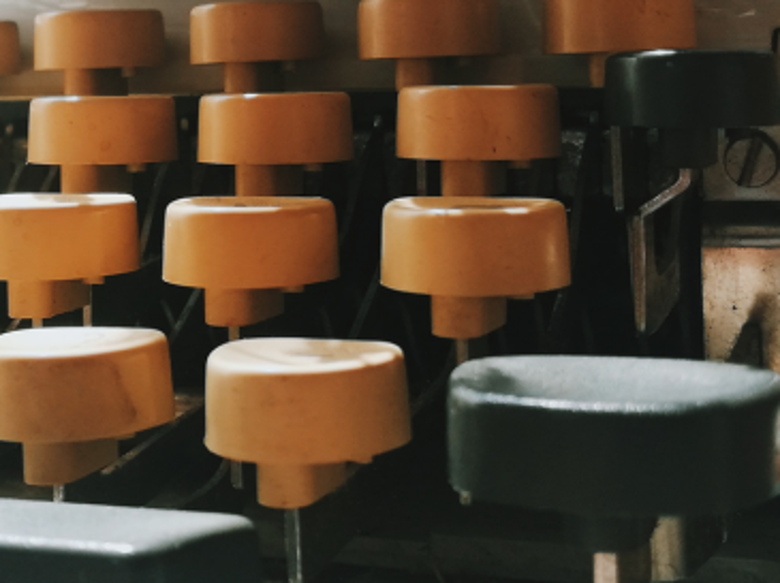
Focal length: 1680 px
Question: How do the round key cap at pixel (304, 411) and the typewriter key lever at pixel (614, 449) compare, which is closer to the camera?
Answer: typewriter key lever

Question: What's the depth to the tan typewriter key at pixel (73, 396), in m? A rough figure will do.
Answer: 0.13

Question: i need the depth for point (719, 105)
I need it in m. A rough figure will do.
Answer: 0.13

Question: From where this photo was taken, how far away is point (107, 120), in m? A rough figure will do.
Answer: 0.16

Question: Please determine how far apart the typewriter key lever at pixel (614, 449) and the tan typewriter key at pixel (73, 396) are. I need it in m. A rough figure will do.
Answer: 0.05

